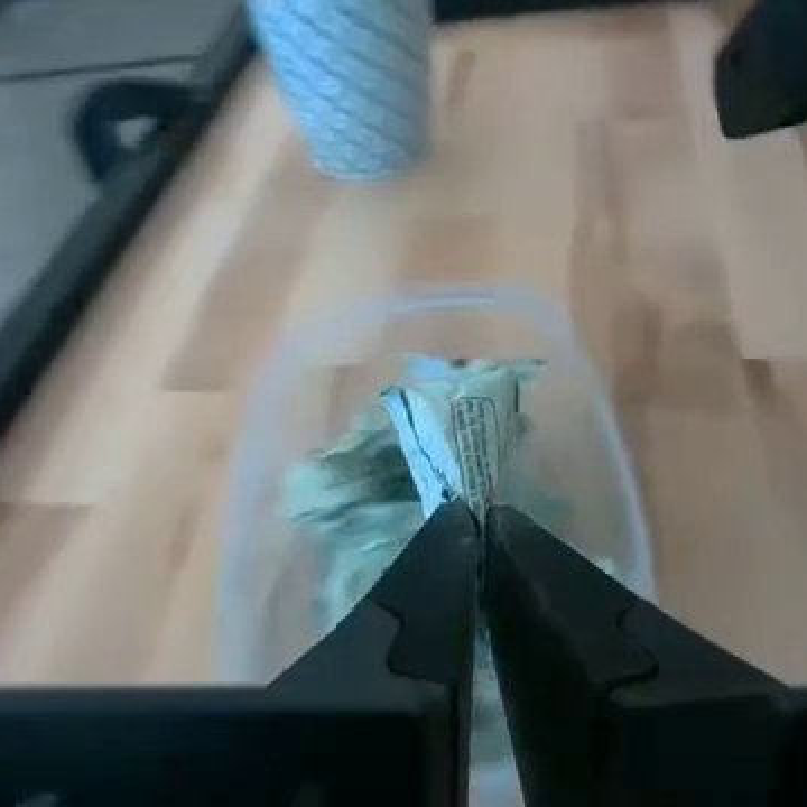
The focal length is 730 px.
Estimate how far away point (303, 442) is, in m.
0.255
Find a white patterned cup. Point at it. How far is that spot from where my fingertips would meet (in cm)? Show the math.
Where the fingertips would meet: at (481, 537), depth ≈ 11.0 cm
White patterned cup: at (344, 81), depth ≈ 32.2 cm
Forward = object depth − fingertip depth = 32.2 − 11.0 = 21.2 cm
Right of the fingertips ≈ -4.1 cm
Down from the fingertips ≈ -16.6 cm
Distance = √(forward² + right² + down²) = √(21.2² + (-4.1)² + (-16.6)²) = 27.2 cm
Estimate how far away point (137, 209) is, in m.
0.365
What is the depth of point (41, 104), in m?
2.727
